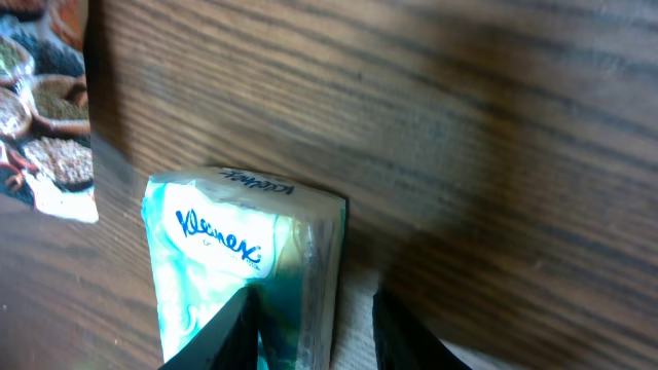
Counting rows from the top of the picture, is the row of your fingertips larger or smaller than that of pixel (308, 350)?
Smaller

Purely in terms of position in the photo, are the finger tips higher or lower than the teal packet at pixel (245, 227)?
Lower

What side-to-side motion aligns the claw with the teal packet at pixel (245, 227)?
Left by 2.1cm

